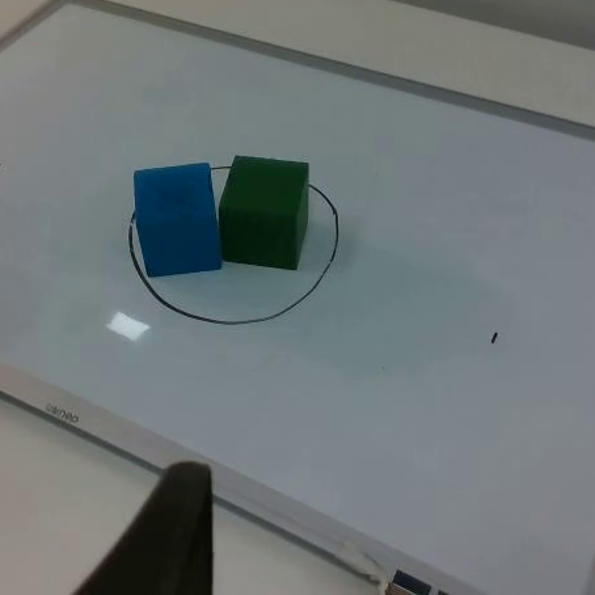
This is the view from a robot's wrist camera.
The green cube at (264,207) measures 6 cm across.
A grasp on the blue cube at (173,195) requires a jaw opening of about 5 cm.
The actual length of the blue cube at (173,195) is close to 7 cm.
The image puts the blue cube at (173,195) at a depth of 49 cm.
